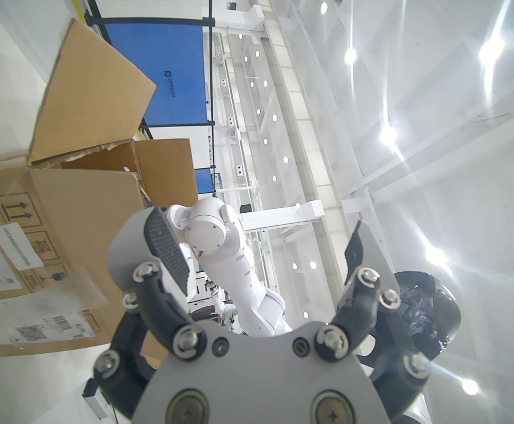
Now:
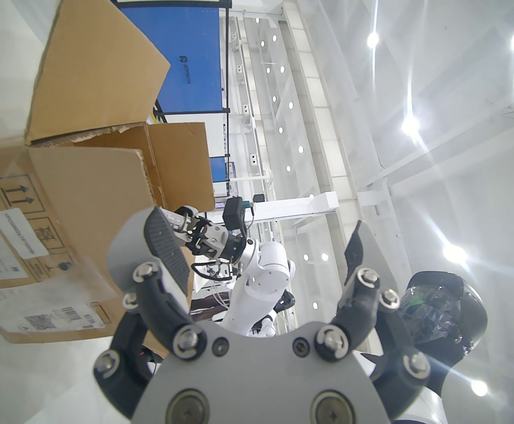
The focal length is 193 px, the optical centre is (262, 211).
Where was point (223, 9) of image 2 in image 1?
[206, 27]
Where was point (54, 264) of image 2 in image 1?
[48, 275]
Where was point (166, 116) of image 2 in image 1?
[150, 129]
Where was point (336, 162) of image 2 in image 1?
[320, 172]
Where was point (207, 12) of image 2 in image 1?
[190, 29]
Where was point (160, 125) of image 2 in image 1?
[146, 141]
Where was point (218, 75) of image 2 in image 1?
[202, 89]
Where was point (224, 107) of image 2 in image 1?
[209, 120]
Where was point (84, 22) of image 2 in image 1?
[80, 60]
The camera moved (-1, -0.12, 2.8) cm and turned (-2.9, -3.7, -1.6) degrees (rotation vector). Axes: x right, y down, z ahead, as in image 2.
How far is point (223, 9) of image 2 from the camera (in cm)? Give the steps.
Same point in image 1: (206, 27)
Lens distortion: too large to triangulate
Estimated depth ≈ 177.0 cm
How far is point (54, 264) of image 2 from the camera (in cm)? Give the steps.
Same point in image 1: (48, 275)
Lens distortion: too large to triangulate
Estimated depth ≈ 17.4 cm
